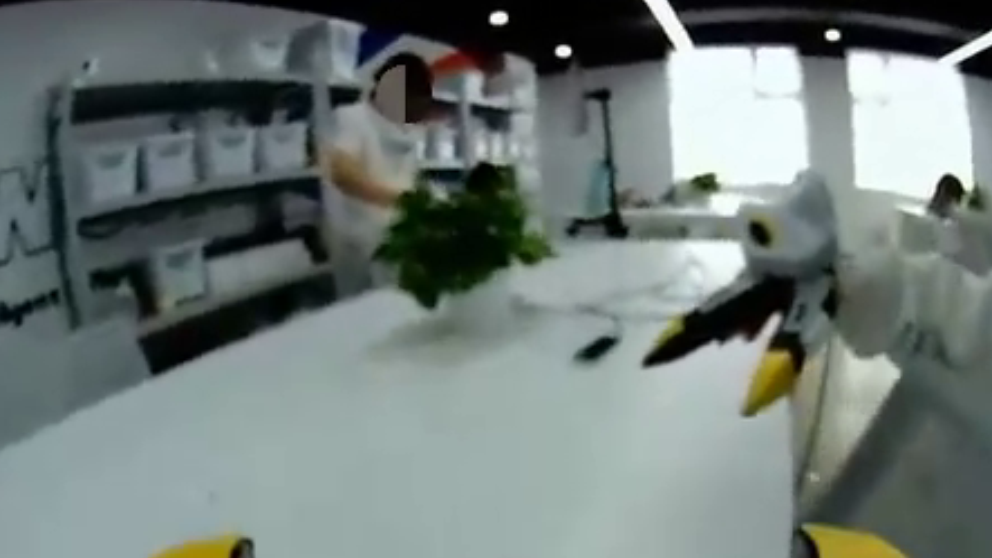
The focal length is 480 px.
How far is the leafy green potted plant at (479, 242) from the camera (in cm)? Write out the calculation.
Real size ~ 28.5 cm
Edge pixels: (399, 284), (526, 218)
Size in the image = sqrt((526 - 399)**2 + (284 - 218)**2) = 143 px
Distance = focal length * real size / size in the image = 480 * 28.5 / 143 = 95.7 cm
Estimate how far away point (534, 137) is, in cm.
467.3
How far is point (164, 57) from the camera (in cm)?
186.2
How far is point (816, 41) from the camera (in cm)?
381.5
